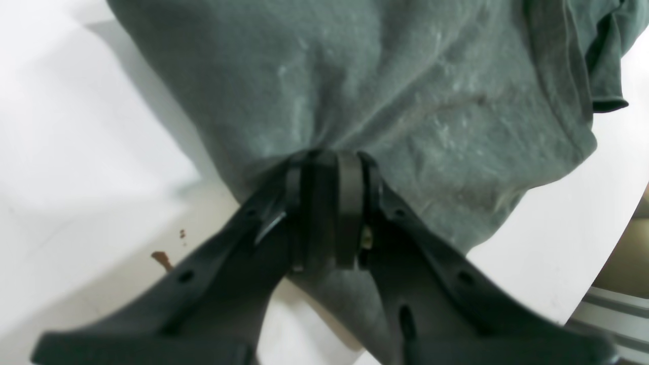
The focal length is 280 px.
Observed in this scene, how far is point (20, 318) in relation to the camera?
8.2cm

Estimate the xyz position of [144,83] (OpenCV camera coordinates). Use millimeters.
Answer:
(-62, -34, 91)

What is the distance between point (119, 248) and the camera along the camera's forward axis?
0.092m

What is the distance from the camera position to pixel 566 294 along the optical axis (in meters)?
0.220

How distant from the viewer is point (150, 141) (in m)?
0.094

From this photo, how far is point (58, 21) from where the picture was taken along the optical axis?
0.270ft

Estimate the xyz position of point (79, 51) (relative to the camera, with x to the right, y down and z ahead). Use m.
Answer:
(-0.079, -0.042, 0.085)

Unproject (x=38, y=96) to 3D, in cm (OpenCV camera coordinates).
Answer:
(-8.8, -2.7, 8.2)

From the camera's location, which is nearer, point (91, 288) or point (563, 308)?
point (91, 288)

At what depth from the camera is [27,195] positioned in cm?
8.2

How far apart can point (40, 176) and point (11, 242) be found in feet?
0.069

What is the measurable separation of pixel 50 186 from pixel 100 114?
0.027 meters

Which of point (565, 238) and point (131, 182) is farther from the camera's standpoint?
point (565, 238)

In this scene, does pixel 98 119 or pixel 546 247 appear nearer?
pixel 98 119

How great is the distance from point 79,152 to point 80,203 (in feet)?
0.053

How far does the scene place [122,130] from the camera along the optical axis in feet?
0.300

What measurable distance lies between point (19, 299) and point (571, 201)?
317 millimetres

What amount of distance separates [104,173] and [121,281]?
37 millimetres

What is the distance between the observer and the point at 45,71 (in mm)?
82

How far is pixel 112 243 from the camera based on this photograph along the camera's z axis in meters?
0.091
